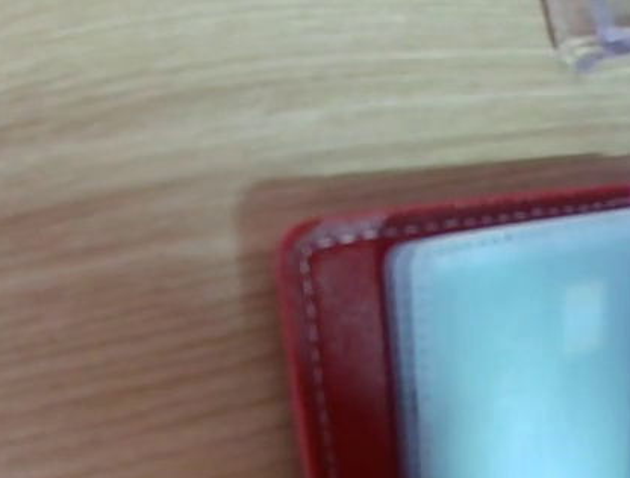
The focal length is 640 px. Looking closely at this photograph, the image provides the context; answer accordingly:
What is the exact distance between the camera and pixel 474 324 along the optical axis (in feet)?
0.27

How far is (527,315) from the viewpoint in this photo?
3.34 inches

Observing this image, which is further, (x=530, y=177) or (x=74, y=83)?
(x=530, y=177)

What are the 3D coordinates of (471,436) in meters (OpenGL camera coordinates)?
(0.022, -0.028, -0.085)

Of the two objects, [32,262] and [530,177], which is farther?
[530,177]

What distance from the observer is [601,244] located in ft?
0.29

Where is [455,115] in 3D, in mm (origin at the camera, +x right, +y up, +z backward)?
(20, 18, -90)

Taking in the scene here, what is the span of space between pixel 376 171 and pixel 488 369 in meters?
0.03

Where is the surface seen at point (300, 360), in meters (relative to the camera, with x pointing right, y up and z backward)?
(-0.002, -0.015, -0.080)

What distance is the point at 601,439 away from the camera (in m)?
0.09

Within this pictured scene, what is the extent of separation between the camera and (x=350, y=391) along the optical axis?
0.08 m

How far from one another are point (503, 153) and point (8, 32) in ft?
0.24

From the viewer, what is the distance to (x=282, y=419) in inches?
3.40

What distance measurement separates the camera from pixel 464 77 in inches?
3.56

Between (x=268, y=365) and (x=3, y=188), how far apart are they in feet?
0.14

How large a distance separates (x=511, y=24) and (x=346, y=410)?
2.48 inches

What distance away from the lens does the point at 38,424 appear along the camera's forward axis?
0.250 feet

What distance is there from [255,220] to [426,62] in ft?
0.11

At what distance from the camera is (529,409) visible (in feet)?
0.28

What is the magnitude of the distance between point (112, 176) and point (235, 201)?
0.65 inches
